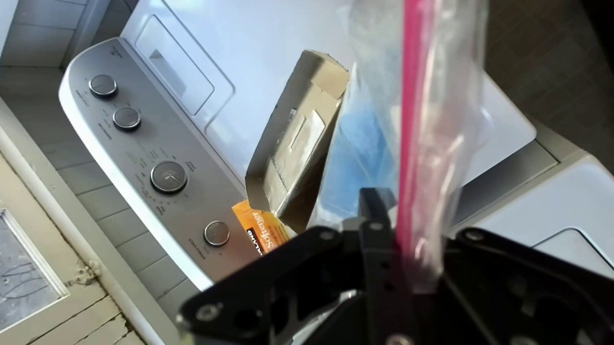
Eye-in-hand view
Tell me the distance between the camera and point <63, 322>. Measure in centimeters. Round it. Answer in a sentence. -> It's roughly 71 cm from the lens.
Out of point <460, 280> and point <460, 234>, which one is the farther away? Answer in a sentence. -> Point <460, 234> sits farther back.
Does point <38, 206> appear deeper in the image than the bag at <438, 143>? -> Yes
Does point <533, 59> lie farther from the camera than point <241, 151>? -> Yes
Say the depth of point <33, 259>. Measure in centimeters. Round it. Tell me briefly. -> Around 75 cm.
